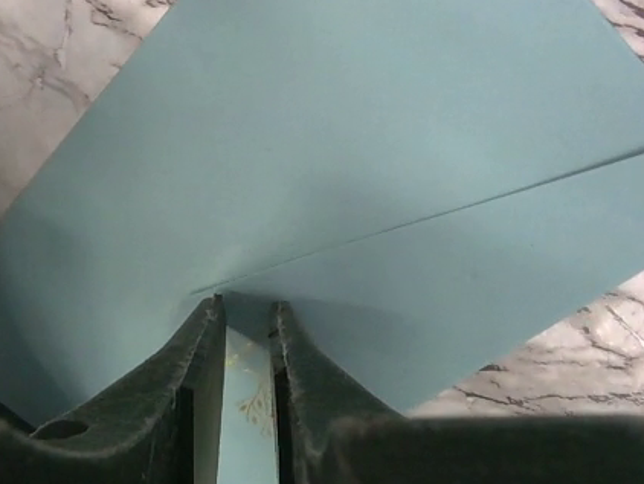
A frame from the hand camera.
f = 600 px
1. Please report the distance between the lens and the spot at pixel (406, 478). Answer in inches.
1.3 inches.
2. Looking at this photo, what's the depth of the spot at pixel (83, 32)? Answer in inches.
5.5 inches.
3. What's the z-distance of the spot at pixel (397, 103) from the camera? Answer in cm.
13.0 centimeters.
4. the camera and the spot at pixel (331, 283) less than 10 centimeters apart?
No.
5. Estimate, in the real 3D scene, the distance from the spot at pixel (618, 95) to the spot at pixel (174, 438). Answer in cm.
10.4 centimeters.
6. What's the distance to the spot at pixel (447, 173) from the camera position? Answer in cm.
13.3 centimeters.
